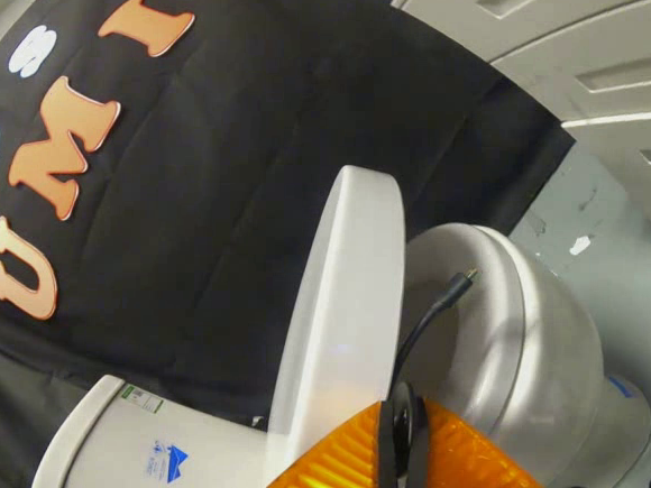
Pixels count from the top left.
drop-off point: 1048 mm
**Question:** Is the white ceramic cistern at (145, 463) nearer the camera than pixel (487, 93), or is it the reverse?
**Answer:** From the camera's viewpoint, the closer of the white ceramic cistern at (145, 463) and pixel (487, 93) is the white ceramic cistern at (145, 463).

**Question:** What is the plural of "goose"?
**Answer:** The plural of "goose" is "geese".

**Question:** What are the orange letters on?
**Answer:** The orange letters are on the black sheet.

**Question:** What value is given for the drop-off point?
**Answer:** 1048 mm

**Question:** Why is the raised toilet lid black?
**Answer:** It isn't black; it's white.

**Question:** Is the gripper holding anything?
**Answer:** It seems to have a black cable with a metal plug tip between its orange fingers.

